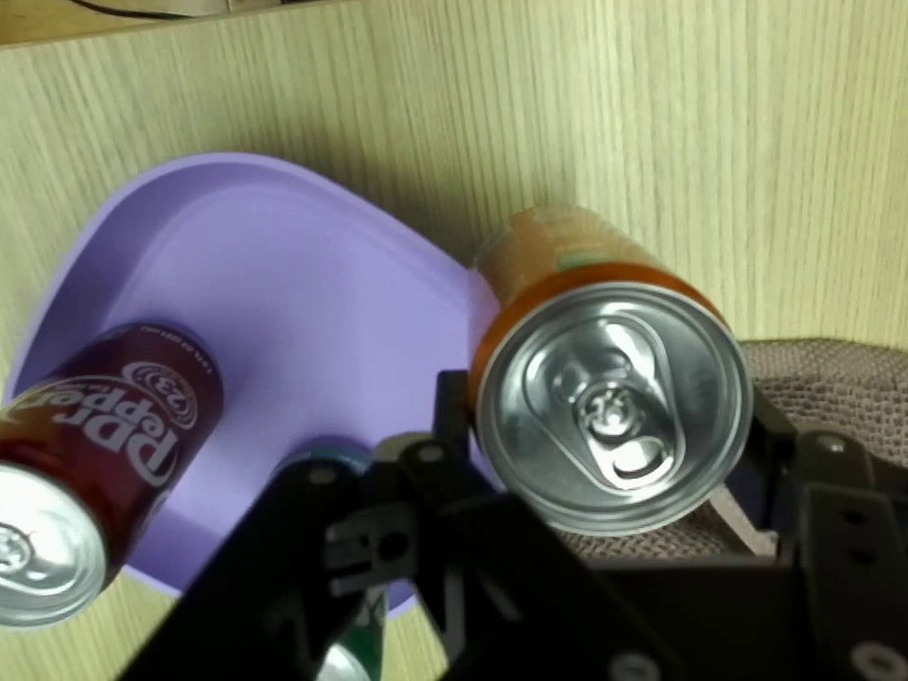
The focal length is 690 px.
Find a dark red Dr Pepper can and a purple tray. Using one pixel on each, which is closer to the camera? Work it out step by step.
Dark red Dr Pepper can: at (27, 507), depth ~ 18.1 cm
Purple tray: at (234, 249), depth ~ 26.5 cm
Comparison: 18.1 < 26.5
Closer: dark red Dr Pepper can
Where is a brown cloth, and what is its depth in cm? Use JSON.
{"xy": [873, 393], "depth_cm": 28.5}
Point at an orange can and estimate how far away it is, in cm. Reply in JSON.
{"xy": [608, 376], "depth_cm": 14.1}
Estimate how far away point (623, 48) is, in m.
0.247
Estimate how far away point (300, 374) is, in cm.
28.5
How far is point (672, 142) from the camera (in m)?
0.260
